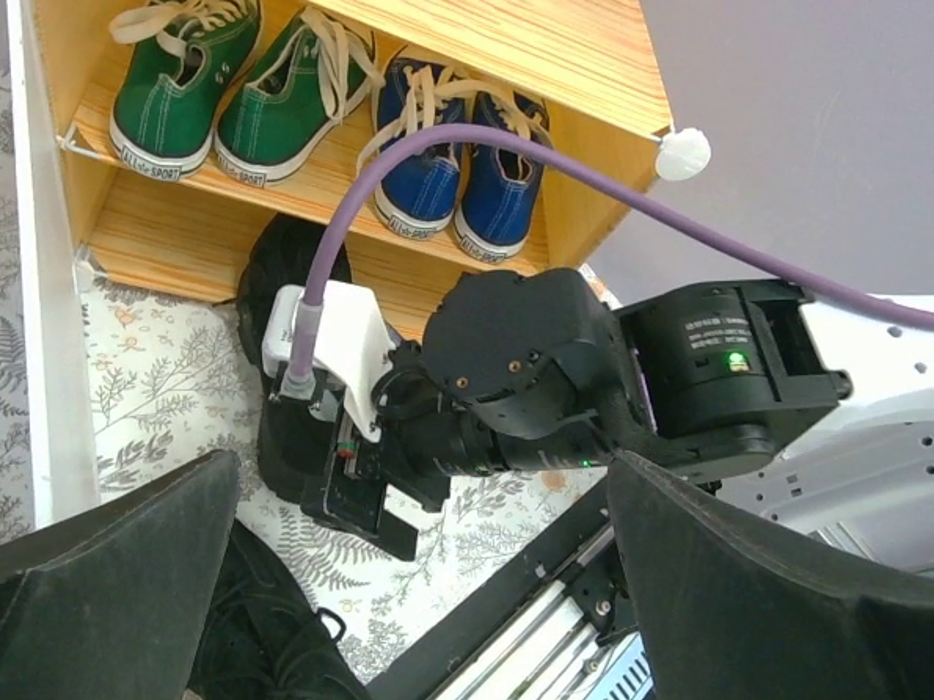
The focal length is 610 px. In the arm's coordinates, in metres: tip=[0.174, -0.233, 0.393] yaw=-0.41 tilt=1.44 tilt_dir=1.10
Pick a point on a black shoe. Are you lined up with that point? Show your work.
Black shoe: at (269, 658)
Where the gripper would land, going straight down: (243, 642)
Gap right in the picture ≈ 0.016 m
Gap up in the picture ≈ -0.009 m
Picture right, in the arm's axes = (cos(yaw), sin(yaw)) = (cos(-0.41), sin(-0.41)) = (0.917, -0.399)
Picture up, in the arm's axes = (-sin(yaw), cos(yaw)) = (0.399, 0.917)
Move = gap right × picture right + gap up × picture up = 0.016 × (0.917, -0.399) + (-0.009) × (0.399, 0.917) = (0.011, -0.015) m
Goal = tip + move = (0.174, -0.233) + (0.011, -0.015) = (0.185, -0.248) m
Length of the move = √(0.011² + (-0.015)²) = 0.019 m
Lined up (within 0.02 m)? 0.019 < 0.02, so yes
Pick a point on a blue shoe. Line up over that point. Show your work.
Blue shoe: at (499, 196)
Where the gripper would land, going straight down: (243, 642)
Gap right in the picture ≈ 0.129 m
Gap up in the picture ≈ 0.316 m
Picture right, in the arm's axes = (cos(yaw), sin(yaw)) = (cos(-0.41), sin(-0.41)) = (0.917, -0.399)
Picture up, in the arm's axes = (-sin(yaw), cos(yaw)) = (0.399, 0.917)
Move = gap right × picture right + gap up × picture up = 0.129 × (0.917, -0.399) + 0.316 × (0.399, 0.917) = (0.244, 0.238) m
Goal = tip + move = (0.174, -0.233) + (0.244, 0.238) = (0.418, 0.005) m
Length of the move = √(0.244² + 0.238²) = 0.341 m
Already lined up (within 0.02 m)? 0.341 ≥ 0.02, so no
